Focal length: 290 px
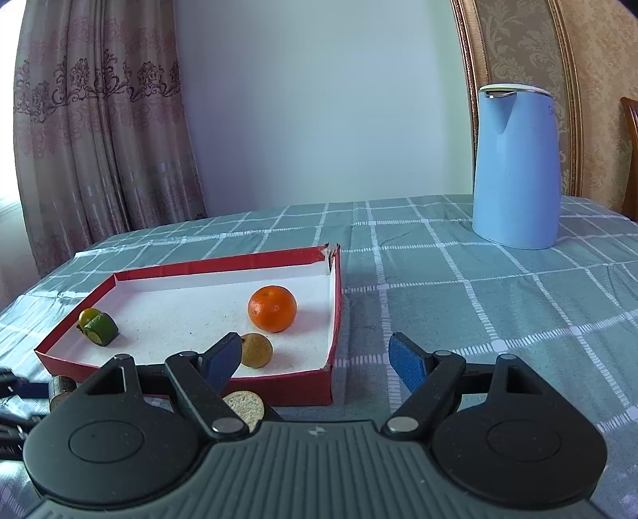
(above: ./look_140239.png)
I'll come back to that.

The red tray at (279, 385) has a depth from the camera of 6.9 inches.
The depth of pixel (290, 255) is 13.6 inches.
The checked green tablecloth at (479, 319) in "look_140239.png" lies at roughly 9.4 inches from the camera.
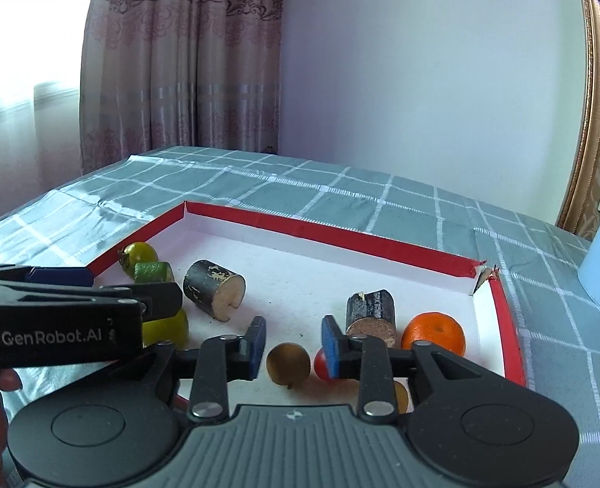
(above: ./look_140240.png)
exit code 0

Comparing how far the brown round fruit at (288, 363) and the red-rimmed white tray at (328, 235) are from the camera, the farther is the red-rimmed white tray.
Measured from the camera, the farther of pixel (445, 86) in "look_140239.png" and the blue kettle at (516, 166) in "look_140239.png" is pixel (445, 86) in "look_140239.png".
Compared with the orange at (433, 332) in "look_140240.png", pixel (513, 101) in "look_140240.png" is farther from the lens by 20.4 inches.
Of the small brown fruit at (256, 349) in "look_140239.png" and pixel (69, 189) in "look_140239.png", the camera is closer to the small brown fruit at (256, 349) in "look_140239.png".
